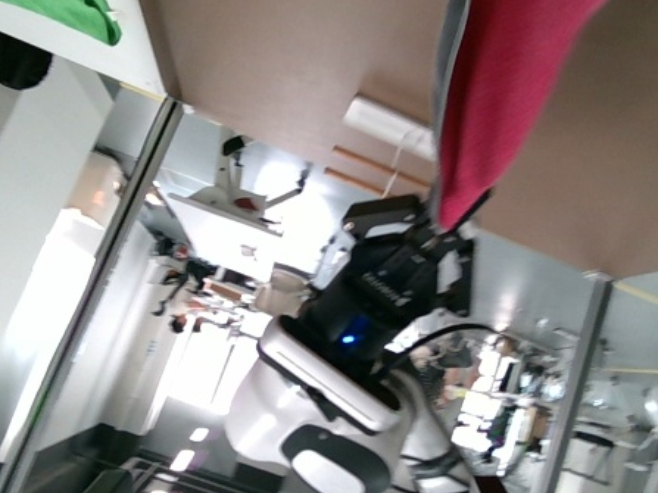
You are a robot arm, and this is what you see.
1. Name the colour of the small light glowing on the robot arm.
The small light on the robot arm is blue.
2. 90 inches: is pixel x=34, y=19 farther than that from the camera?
No
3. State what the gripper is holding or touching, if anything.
The black gripper is holding a piece of cloth by its corner.
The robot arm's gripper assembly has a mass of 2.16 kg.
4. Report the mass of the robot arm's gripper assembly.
The gripper assembly has a mass of 2.16 kg.
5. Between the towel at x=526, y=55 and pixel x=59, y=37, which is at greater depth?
Pixel x=59, y=37
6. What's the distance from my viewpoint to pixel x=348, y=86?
39.8 inches
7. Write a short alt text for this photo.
Upside-down view of a robot arm gripping fabric
